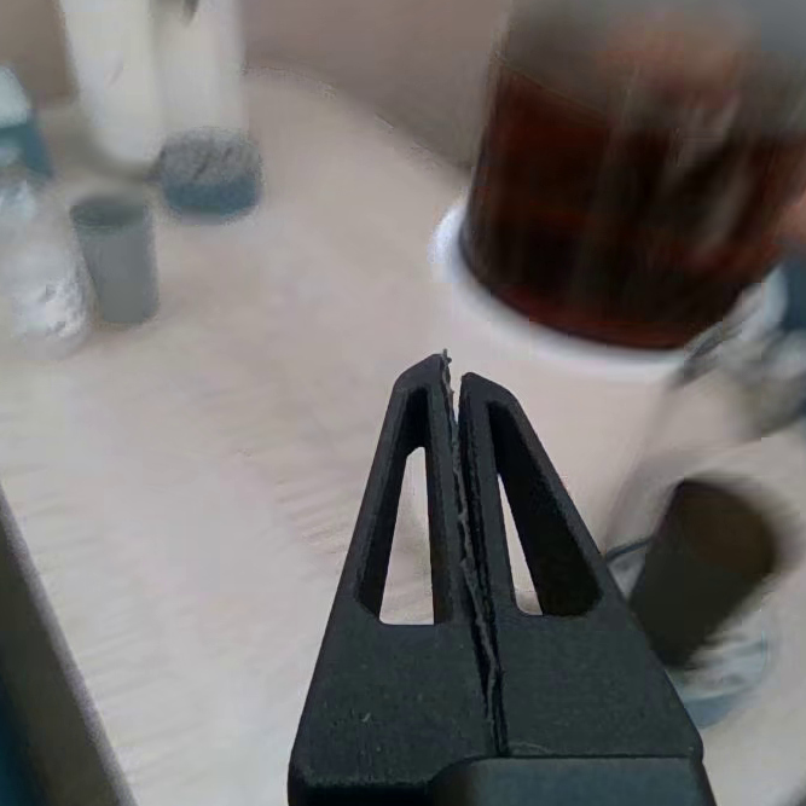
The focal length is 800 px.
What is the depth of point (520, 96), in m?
0.39
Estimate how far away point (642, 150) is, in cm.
36.6
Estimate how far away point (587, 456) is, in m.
0.47
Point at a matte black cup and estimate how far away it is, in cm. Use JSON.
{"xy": [715, 549], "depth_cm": 45.2}
